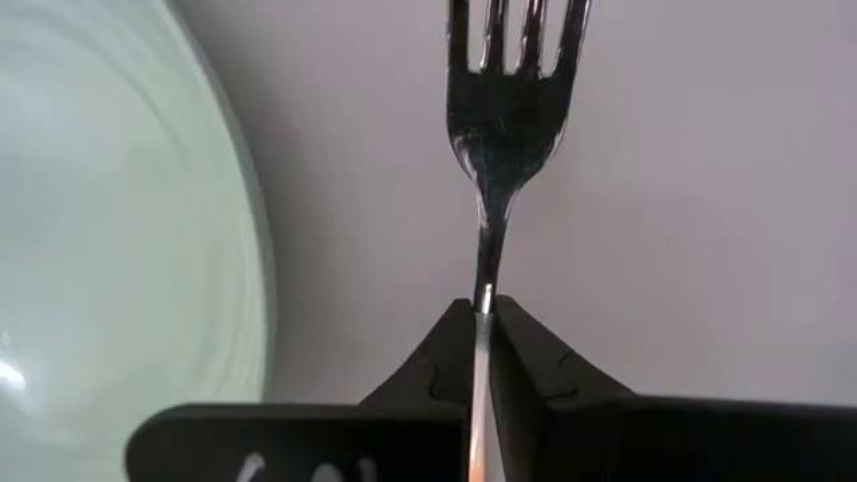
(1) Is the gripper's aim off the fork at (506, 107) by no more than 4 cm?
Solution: No.
